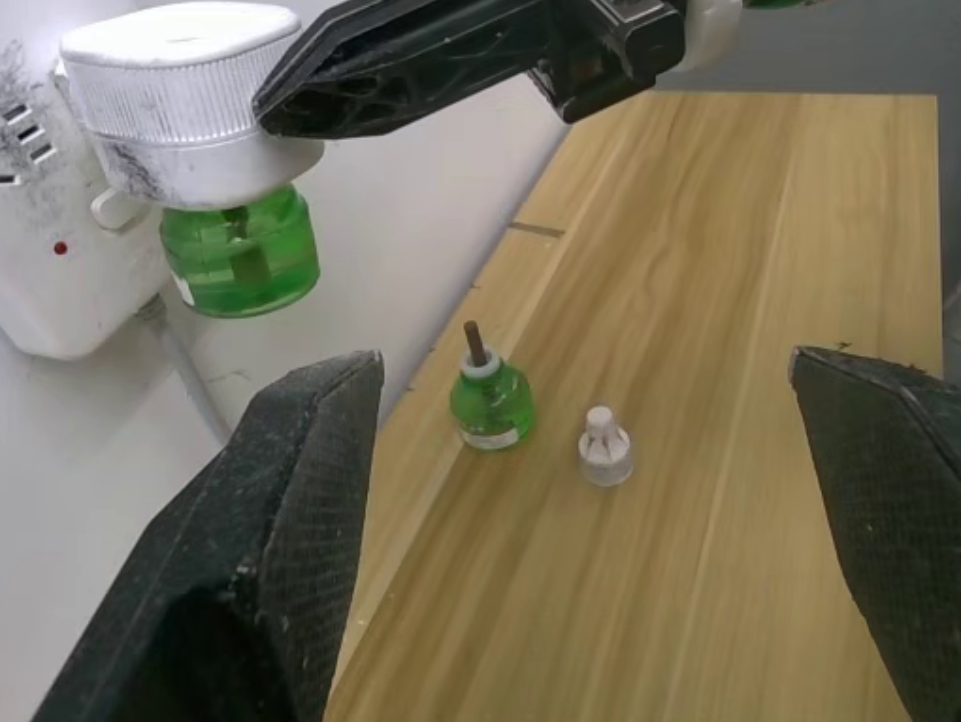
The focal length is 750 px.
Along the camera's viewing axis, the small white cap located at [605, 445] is 365 millimeters out.
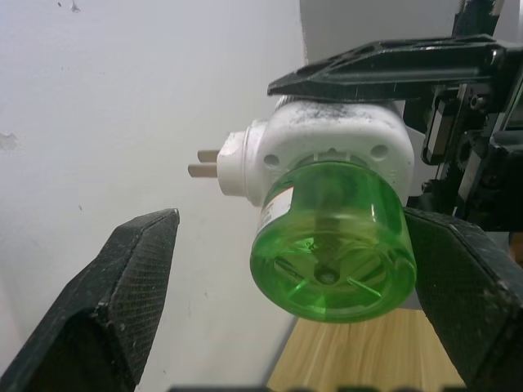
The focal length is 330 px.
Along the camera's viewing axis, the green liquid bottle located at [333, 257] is 82 millimeters out.
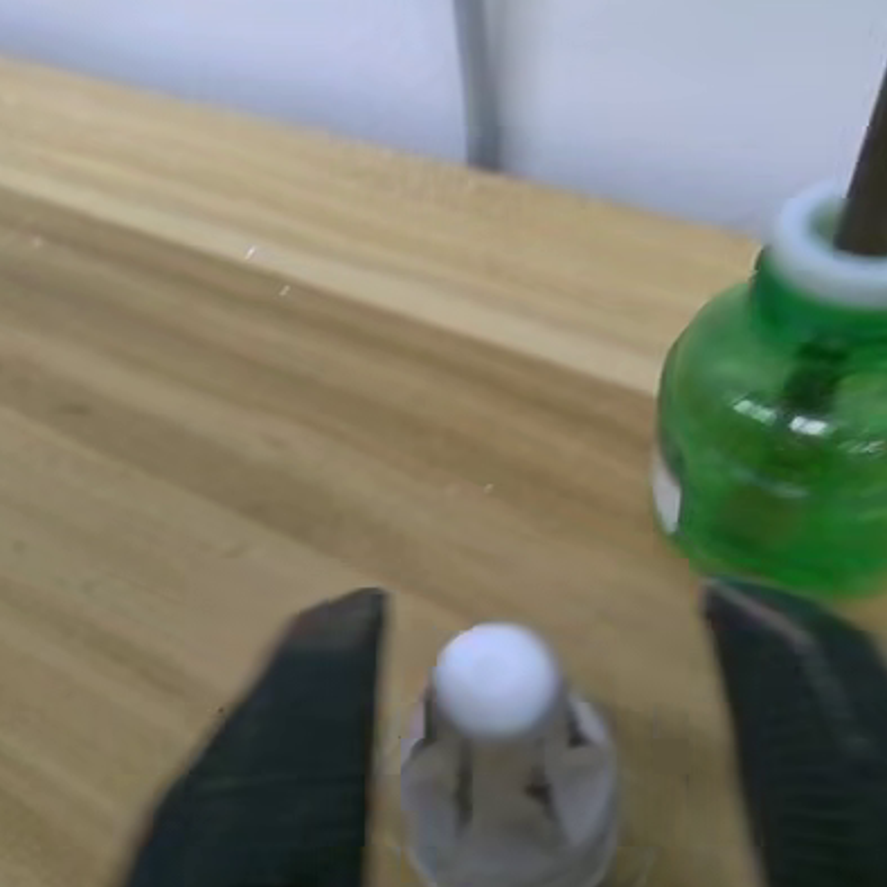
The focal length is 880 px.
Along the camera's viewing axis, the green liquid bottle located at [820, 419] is 113 millimeters out.
